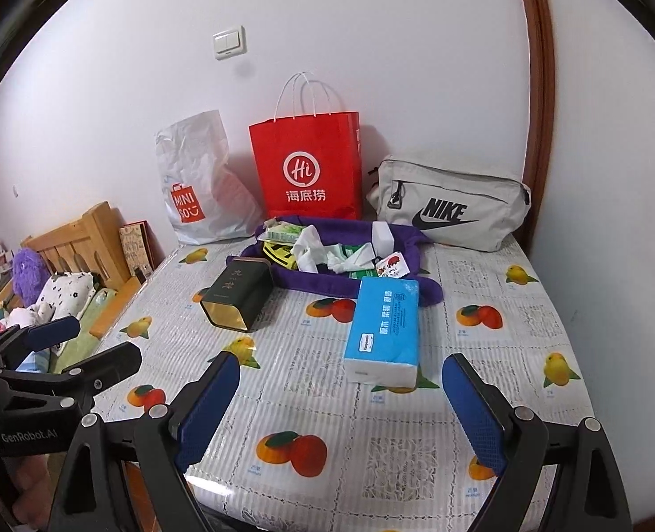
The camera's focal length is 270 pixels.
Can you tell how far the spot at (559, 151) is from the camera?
Looks like 45.7 cm.
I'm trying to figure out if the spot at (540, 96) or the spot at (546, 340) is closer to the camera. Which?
the spot at (546, 340)
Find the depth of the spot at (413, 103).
Approximately 56.9 cm.
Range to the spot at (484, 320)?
I'd estimate 38.3 cm.
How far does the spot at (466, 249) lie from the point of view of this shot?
The camera is 55.5 cm from the spot at (466, 249).
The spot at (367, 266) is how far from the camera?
50.2 cm or so.
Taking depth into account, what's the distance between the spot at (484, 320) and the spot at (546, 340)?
Straight line: 12.1 cm.
